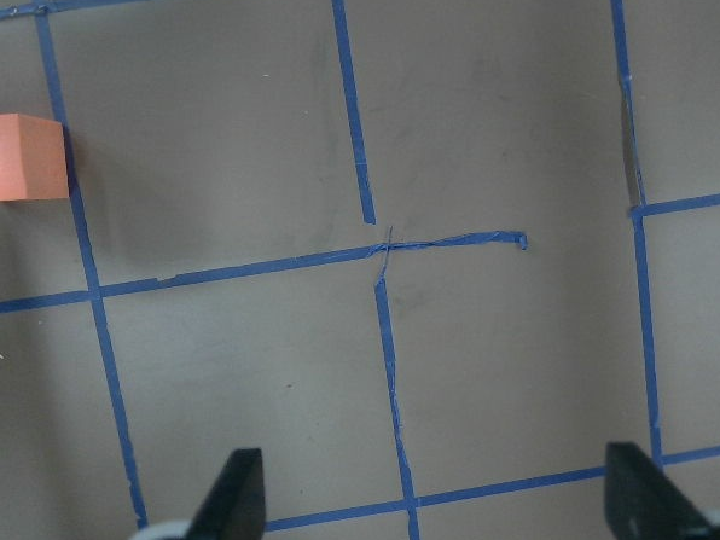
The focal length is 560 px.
[INFO] TCP lateral offset to the orange block (inches; positive means right): -11.2
[INFO] the orange block approach depth from the jaw tips (inches): 10.7
